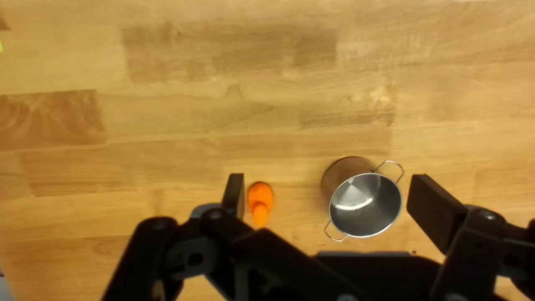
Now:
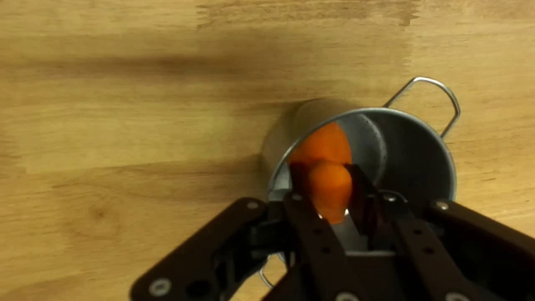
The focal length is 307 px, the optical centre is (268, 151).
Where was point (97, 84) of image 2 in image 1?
[257, 151]
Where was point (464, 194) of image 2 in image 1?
hidden
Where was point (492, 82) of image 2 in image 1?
[436, 148]
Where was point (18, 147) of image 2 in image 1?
[224, 175]
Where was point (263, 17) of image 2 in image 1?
[325, 125]
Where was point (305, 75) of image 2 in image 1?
[342, 146]
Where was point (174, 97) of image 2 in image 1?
[286, 156]
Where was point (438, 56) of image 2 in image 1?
[406, 137]
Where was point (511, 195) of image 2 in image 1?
hidden
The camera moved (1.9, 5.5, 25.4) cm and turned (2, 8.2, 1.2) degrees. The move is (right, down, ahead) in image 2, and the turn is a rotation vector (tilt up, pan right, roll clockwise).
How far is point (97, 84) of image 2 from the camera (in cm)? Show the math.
Same point in image 1: (257, 151)
Lens distortion: small
Corrected for the turn = (257, 151) rotated by (-2, -8.2, -1.2) degrees = (213, 163)
Disparity in x = 213 - 97 = 116 px
Pixels from centre = 213 - 268 = -55 px
Depth = (focal length * move right - pixels from centre * move ahead) / disparity = (307 * 1.9 - (-55) * 25.4) / 116 = (583.3 - (-1397)) / 116 = 1980.3 / 116 = 17.1 cm
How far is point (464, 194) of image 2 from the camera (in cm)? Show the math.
Same point in image 1: hidden, so can't triangulate
Depth by eye ≈ 24.0 cm
